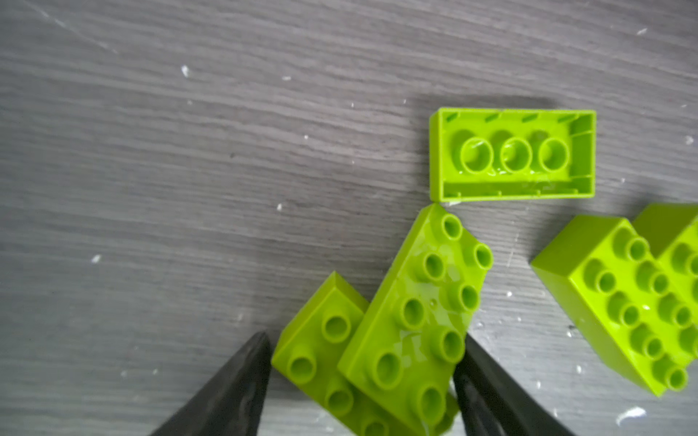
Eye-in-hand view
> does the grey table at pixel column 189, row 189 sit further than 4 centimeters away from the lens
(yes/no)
yes
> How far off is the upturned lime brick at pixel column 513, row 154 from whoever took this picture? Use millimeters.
98
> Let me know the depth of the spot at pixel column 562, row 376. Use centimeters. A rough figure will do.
11
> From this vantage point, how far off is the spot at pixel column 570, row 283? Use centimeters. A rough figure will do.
9
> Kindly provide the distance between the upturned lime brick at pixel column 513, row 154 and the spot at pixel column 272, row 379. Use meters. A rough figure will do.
0.13
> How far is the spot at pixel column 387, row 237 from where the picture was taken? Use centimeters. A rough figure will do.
10
